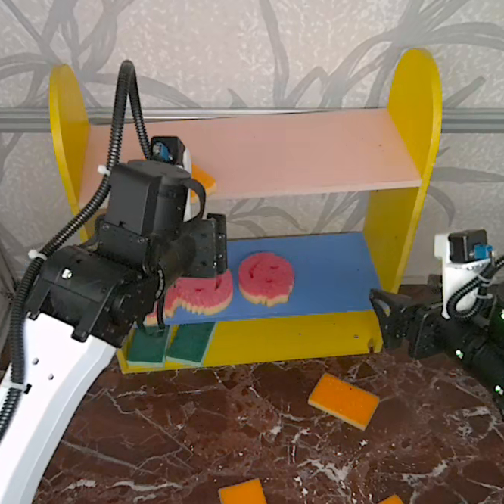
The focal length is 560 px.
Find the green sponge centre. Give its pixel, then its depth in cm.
(189, 347), 109.5 cm
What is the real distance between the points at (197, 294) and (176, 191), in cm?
48.7
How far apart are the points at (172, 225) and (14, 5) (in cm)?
59.7
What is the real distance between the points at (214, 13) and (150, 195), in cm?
54.4
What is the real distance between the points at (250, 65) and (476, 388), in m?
0.714
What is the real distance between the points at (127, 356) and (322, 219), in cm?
49.1
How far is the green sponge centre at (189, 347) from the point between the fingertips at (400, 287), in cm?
50.8
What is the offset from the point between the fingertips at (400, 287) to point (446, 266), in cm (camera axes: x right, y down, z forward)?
2.0, -1.3, -10.9
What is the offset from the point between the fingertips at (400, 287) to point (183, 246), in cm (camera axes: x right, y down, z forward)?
-25.8, -3.2, -13.1
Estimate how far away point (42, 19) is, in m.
0.858
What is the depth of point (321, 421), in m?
1.017
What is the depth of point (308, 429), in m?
1.006
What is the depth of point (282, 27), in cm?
87.7
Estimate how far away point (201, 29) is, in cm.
87.5
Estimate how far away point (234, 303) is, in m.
1.011
